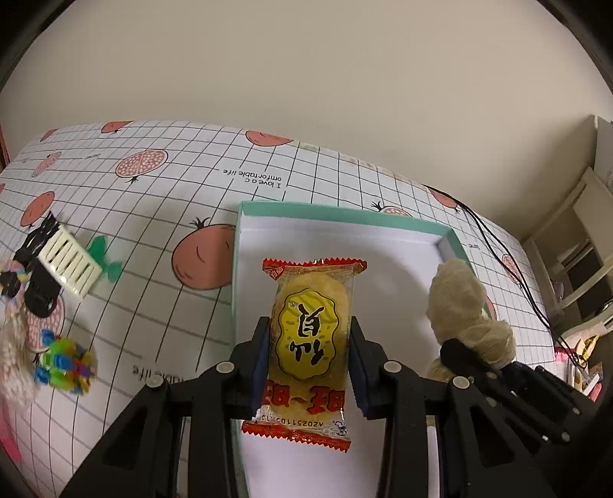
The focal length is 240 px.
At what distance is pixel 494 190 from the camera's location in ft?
1.141

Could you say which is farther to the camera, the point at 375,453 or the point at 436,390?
the point at 375,453

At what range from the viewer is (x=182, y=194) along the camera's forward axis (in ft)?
0.666

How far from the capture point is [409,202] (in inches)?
11.34

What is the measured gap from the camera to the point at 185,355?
131mm

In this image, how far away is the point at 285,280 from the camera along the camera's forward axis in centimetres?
11.3

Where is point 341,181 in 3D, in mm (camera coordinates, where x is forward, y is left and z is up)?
(272, -45, 101)

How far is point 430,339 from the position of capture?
6.92 inches

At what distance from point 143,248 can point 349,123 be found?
33.3cm

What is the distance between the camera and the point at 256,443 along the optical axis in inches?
4.28

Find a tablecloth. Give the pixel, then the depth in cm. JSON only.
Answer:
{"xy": [184, 214], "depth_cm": 19.1}

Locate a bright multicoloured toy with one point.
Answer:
[64,363]

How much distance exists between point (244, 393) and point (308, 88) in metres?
0.372

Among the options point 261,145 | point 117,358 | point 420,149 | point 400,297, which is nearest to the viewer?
point 117,358

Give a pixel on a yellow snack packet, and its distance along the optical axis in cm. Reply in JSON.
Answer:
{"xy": [309, 337], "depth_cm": 9.9}

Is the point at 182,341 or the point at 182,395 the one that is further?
the point at 182,341

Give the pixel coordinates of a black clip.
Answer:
(36, 245)

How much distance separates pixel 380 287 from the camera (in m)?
0.192

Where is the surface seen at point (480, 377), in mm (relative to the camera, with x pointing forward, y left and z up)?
(91, -96, -62)

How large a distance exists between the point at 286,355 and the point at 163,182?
8.62 inches

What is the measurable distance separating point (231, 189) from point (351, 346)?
19.3 cm
